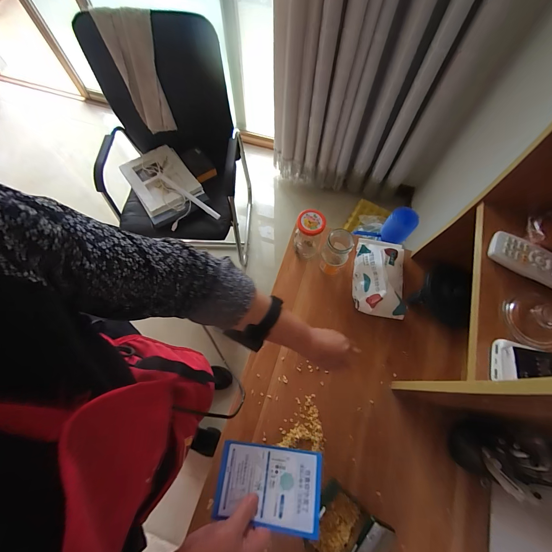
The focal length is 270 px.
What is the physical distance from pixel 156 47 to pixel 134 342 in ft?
3.149

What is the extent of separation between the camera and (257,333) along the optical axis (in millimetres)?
421

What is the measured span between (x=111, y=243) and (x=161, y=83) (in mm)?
1040

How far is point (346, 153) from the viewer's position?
1.452 metres

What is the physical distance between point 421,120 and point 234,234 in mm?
963

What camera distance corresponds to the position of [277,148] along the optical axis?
1645mm

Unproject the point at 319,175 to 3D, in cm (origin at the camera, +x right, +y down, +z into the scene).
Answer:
(24.8, -58.0, 157.9)

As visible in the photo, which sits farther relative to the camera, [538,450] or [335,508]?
[335,508]

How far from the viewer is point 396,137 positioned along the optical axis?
1307mm

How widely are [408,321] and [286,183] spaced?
1.337m

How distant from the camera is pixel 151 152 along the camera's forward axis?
1.136 m

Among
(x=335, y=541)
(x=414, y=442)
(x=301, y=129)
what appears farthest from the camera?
(x=301, y=129)

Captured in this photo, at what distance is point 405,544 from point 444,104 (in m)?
1.422

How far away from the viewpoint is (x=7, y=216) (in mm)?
154

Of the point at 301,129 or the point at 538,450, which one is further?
the point at 301,129

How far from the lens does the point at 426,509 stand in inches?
19.27

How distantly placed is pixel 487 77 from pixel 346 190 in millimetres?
763

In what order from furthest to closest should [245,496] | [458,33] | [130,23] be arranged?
[458,33] → [130,23] → [245,496]

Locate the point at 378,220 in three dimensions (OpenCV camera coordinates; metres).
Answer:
(0.419, -0.226, 1.123)

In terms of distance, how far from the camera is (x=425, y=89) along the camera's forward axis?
1.104 m

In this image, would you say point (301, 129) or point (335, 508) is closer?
point (335, 508)

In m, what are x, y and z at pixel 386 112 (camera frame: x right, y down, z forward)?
(0.511, -0.755, 1.271)

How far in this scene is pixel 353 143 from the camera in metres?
1.411
